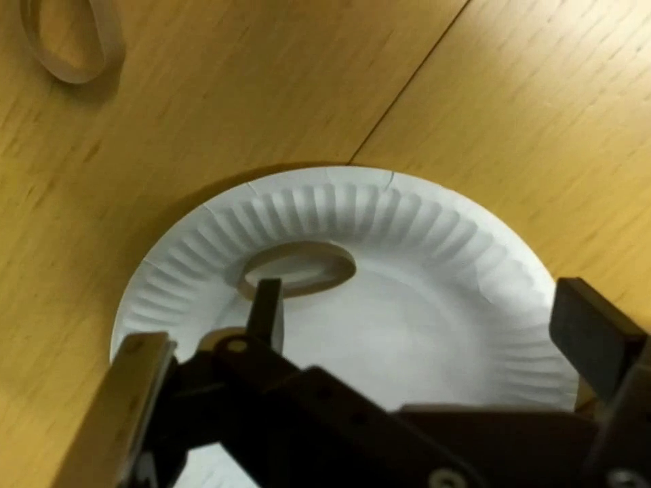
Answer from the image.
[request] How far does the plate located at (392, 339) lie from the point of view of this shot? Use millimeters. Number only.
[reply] 247
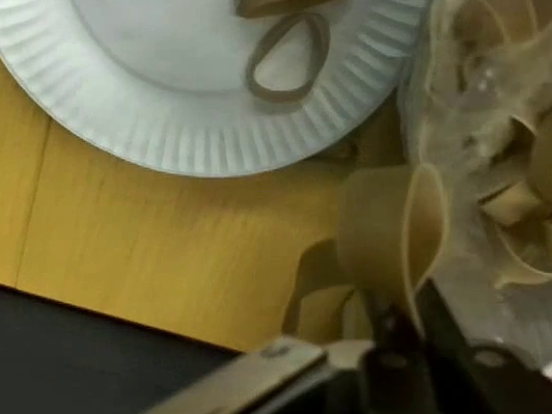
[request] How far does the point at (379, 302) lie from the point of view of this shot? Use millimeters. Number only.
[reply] 154
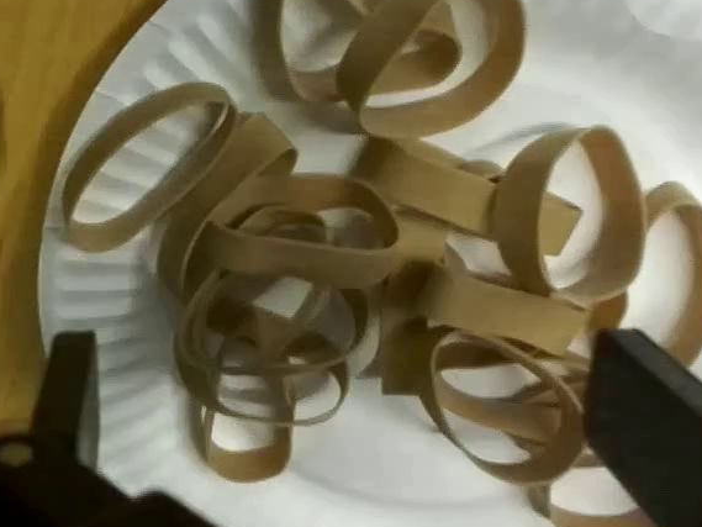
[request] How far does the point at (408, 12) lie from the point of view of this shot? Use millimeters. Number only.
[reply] 215
